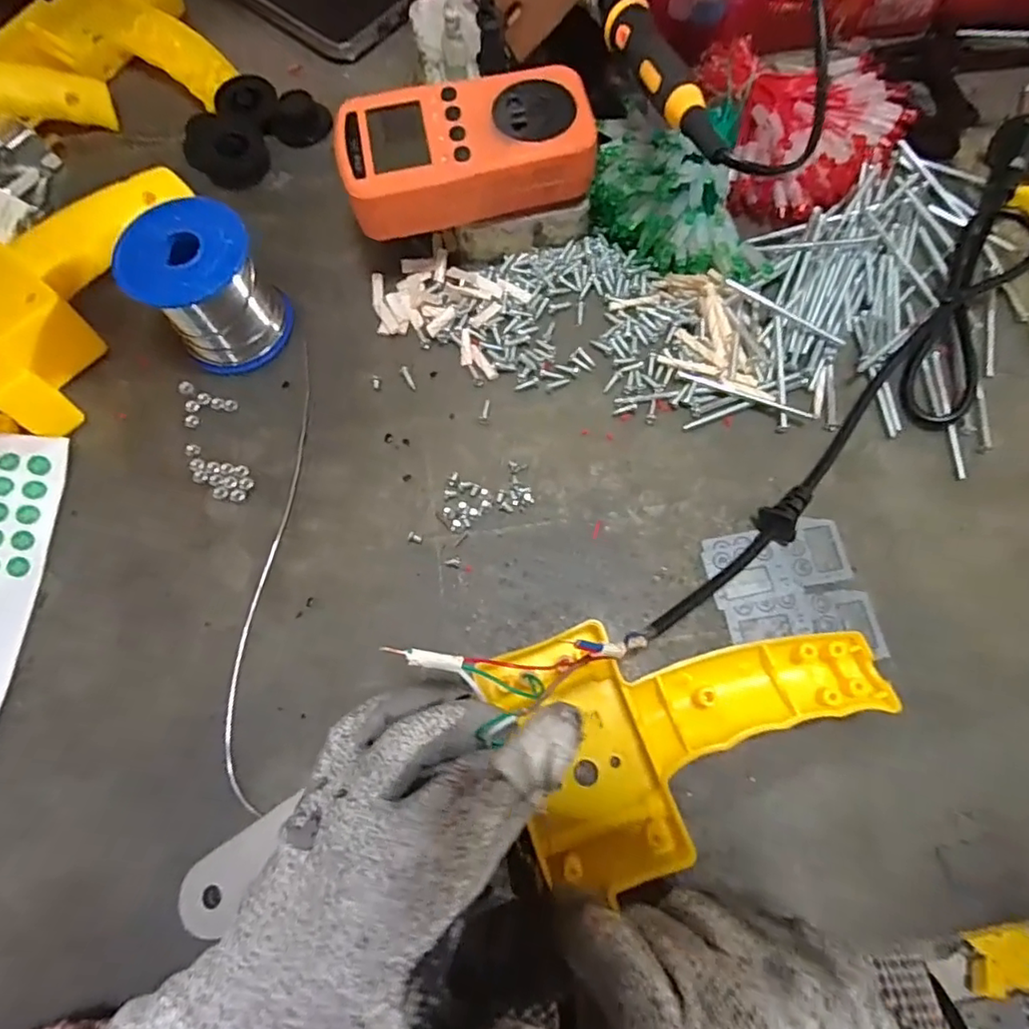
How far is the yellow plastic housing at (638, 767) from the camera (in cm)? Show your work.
Opposite edges: (529, 837), (895, 691)
Physical size: about 16.8 cm
Size in the image = sqrt((895 - 529)^2 + (837 - 691)^2) = 394 px
Focal length: about 590 px
Depth = focal length * physical size / size in the image = 590 * 16.8 / 394 = 25.2 cm
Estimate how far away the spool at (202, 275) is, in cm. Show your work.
Opposite edges: (137, 217), (282, 350)
Physical size: about 10.3 cm
Size in the image = sqrt((282 - 137)^2 + (350 - 217)^2) = 197 px
Depth = focal length * physical size / size in the image = 590 * 10.3 / 197 = 30.8 cm
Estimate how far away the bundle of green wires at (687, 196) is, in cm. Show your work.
Opposite edges: (598, 154), (763, 269)
Physical size: about 11.2 cm
Size in the image = sqrt((763 - 598)^2 + (269 - 154)^2) = 201 px
Depth = focal length * physical size / size in the image = 590 * 11.2 / 201 = 32.9 cm
